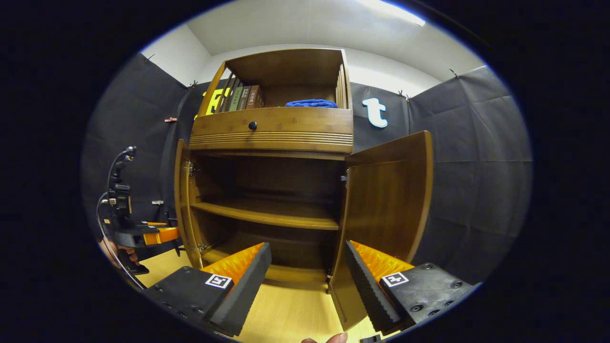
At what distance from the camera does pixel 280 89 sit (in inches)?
8.63

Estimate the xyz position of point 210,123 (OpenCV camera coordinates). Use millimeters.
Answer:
(-86, -53, 110)

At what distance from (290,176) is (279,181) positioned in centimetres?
1.8

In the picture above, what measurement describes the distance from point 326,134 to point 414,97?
338 mm

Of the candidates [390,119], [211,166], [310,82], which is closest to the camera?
[211,166]

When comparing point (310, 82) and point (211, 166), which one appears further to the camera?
point (310, 82)

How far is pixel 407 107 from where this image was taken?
0.28 m

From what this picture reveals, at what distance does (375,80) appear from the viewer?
28.7 centimetres

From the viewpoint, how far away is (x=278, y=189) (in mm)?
222

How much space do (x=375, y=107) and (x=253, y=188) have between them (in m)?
0.30

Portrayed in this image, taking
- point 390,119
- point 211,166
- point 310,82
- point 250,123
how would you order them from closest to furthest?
point 250,123, point 211,166, point 310,82, point 390,119

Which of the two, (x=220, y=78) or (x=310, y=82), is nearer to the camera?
(x=220, y=78)

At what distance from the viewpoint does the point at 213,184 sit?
164mm

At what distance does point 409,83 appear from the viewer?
288mm

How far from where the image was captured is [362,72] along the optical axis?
289 millimetres

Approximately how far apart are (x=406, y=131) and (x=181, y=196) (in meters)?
0.40

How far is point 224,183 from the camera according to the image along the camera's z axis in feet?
0.63

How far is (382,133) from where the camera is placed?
0.889 feet

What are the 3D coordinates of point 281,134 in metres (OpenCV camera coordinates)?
(-0.018, -0.035, 0.108)

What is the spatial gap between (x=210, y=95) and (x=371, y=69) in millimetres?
399

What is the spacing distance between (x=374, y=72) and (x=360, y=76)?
2.24 inches

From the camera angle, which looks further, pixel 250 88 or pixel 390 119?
pixel 390 119

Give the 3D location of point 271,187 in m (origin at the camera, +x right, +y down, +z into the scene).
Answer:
(-0.052, 0.021, 0.223)
